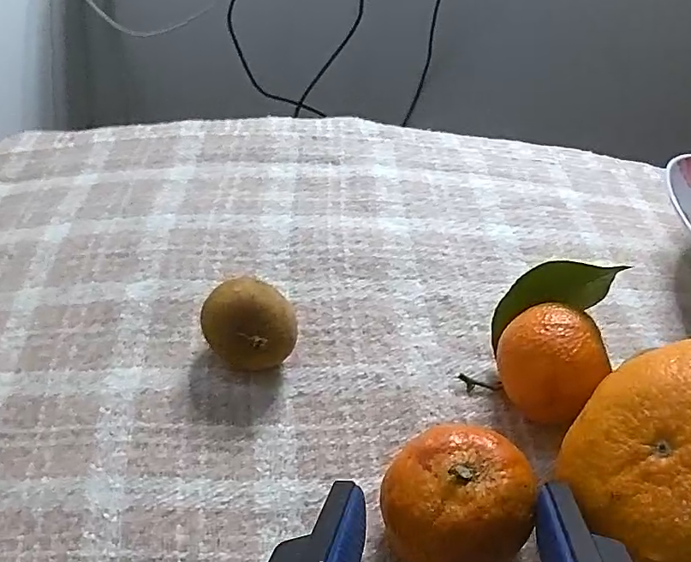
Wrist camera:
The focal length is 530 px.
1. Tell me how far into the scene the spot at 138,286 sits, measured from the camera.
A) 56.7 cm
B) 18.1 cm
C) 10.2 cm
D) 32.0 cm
B
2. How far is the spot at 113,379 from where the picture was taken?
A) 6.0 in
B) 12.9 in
A
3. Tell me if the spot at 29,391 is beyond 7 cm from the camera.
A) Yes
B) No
A
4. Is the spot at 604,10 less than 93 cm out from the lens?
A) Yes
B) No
A
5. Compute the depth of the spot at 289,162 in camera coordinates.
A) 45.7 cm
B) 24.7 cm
B
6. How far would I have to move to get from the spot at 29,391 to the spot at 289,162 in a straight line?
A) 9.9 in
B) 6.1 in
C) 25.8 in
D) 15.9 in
B
